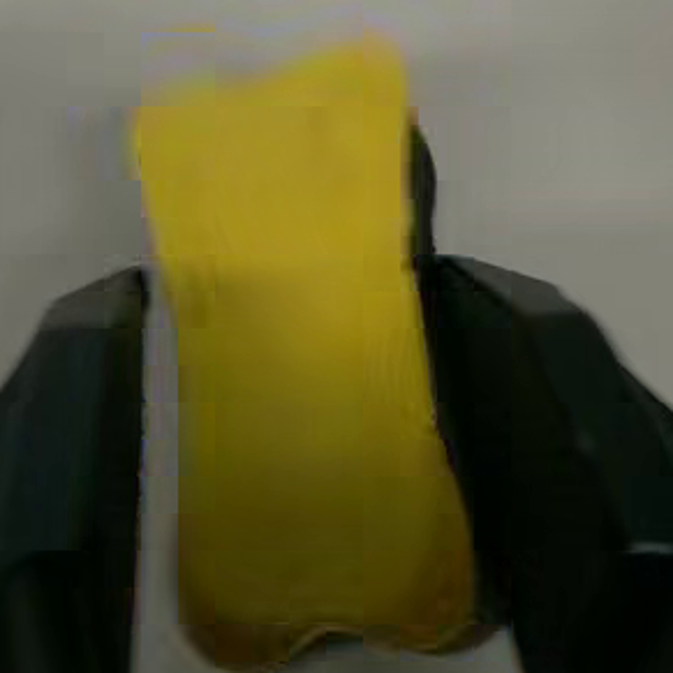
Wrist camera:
What's the eraser's width?
Roughly 1.0 inches

Can you estimate how long the eraser is?
Roughly 2.2 inches

